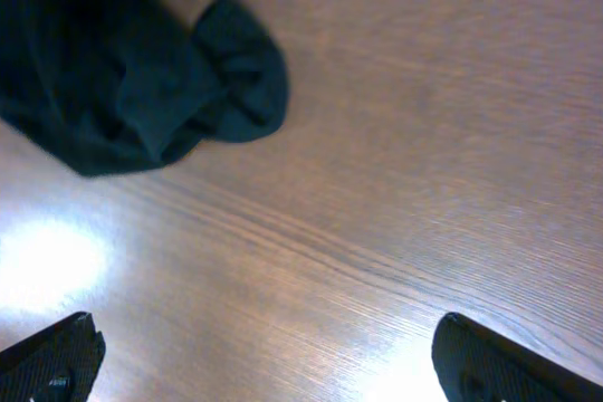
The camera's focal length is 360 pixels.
Query: Approach-axis distance from fingertips to the black fabric @ x=118, y=87, please.
Options: 10.9 inches | 27.1 inches | 42.8 inches | 17.2 inches
Result: 10.9 inches
Query: State the lateral offset of the black fabric @ x=118, y=87 with respect to the gripper tips.
Options: left 5.5 inches | right 5.5 inches
Result: left 5.5 inches
Query: What's the tool-frame vertical offset between the gripper's line and the black fabric @ x=118, y=87?
Options: up 1.0 inches | down 1.0 inches
Result: up 1.0 inches
